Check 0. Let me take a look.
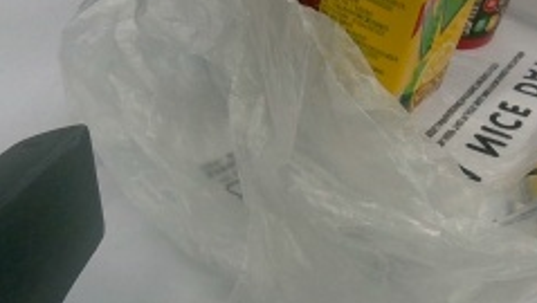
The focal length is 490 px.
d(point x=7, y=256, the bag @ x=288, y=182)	5.8 cm
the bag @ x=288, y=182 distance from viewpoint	10.7 cm
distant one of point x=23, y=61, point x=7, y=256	point x=23, y=61
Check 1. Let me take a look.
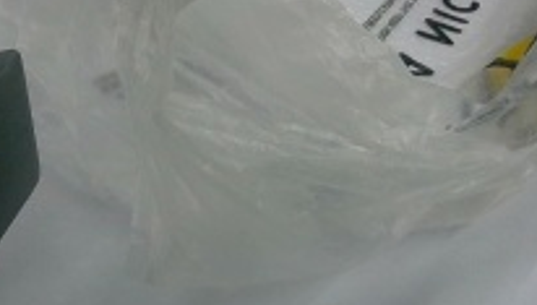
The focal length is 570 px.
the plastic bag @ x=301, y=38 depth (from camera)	13.6 cm
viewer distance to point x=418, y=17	22.1 cm
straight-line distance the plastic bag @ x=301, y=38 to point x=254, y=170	4.6 cm
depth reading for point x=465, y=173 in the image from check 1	13.5 cm
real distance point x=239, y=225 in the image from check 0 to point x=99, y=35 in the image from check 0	8.6 cm
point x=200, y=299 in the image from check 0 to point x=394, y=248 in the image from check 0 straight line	6.7 cm
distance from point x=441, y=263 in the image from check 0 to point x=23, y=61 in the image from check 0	20.7 cm
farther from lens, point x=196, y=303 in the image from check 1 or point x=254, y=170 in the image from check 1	point x=196, y=303 in the image from check 1
